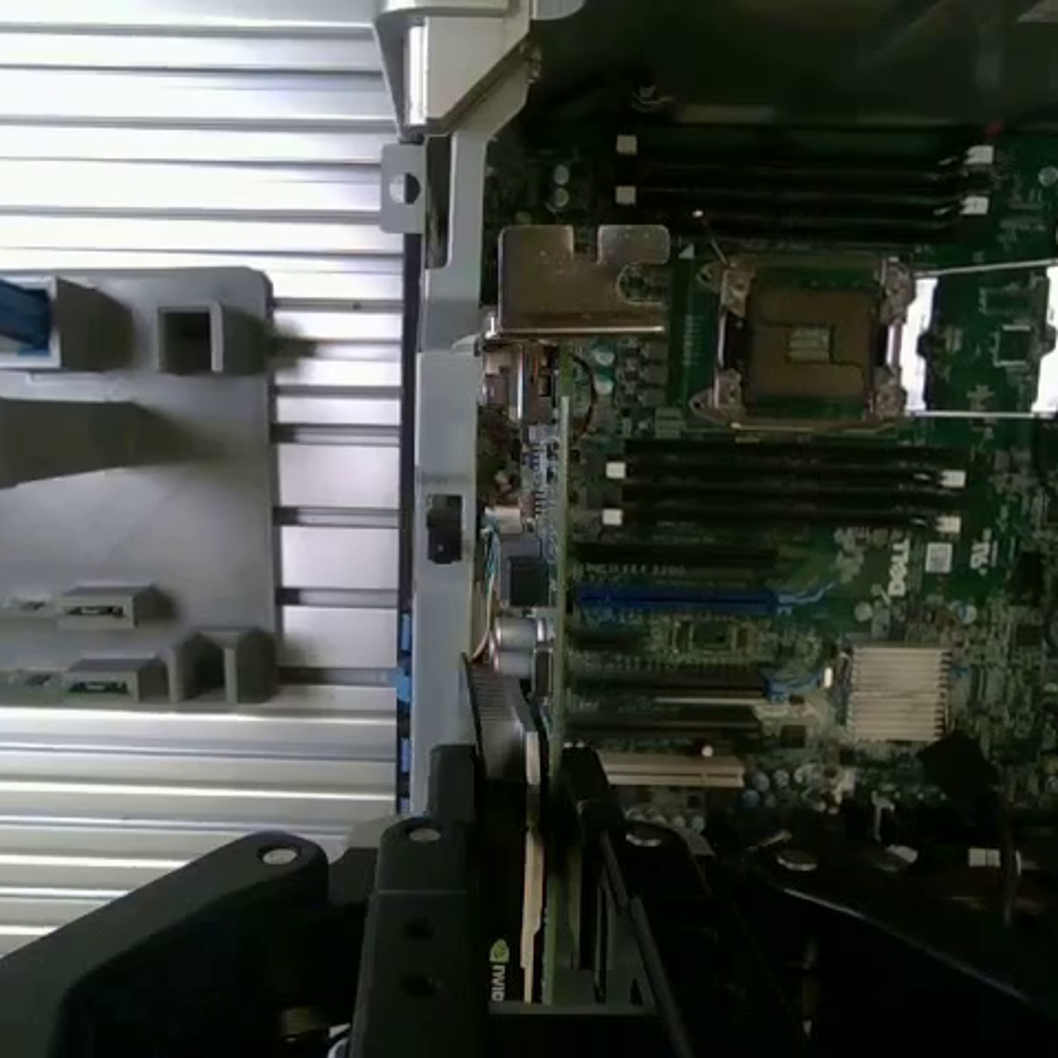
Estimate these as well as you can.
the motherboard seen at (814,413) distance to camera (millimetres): 384
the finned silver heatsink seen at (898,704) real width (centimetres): 4.5
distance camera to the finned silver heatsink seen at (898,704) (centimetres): 39.6
